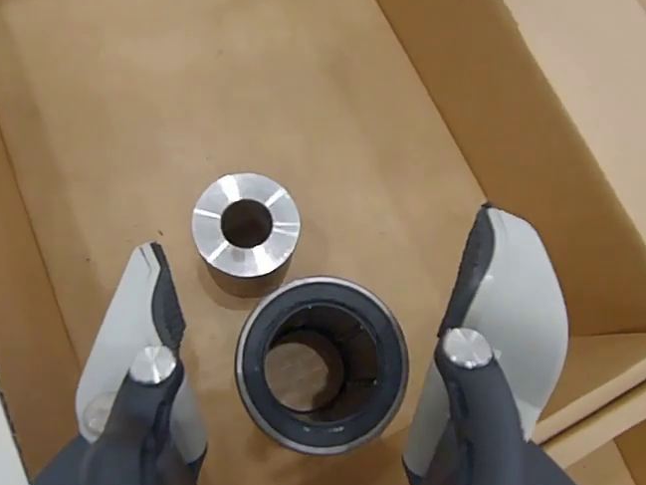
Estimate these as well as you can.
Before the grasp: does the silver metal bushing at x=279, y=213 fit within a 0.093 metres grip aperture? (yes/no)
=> yes
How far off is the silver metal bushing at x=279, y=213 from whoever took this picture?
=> 16.8 centimetres
